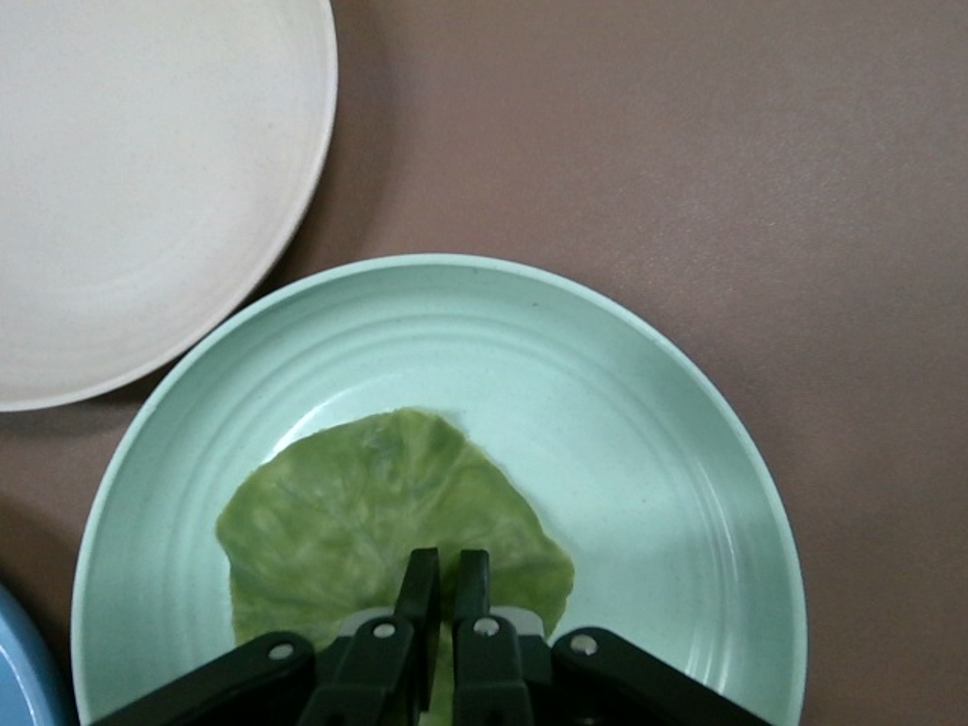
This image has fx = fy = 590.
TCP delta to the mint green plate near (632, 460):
5.4 centimetres right, then 3.0 centimetres up, then 1.2 centimetres forward
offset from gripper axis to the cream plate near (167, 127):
9.7 centimetres left, then 13.5 centimetres up
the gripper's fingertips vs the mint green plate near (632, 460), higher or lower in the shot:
lower
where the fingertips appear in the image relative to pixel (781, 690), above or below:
above
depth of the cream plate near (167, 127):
19.5 centimetres
